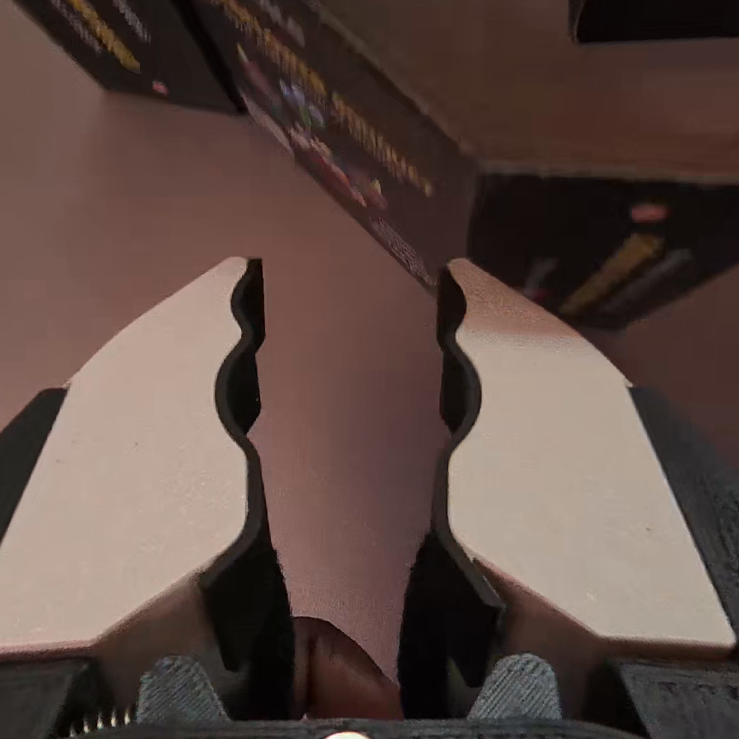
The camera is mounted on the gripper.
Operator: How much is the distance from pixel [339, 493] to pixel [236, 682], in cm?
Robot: 6.5 centimetres
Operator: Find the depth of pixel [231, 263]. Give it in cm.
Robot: 12.2 centimetres
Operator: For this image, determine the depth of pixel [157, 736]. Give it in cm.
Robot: 5.4 centimetres
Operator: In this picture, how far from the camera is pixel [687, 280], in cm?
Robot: 15.1 centimetres
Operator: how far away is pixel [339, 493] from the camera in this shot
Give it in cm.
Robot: 23.0 centimetres
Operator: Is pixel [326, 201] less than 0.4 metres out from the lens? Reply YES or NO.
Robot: YES
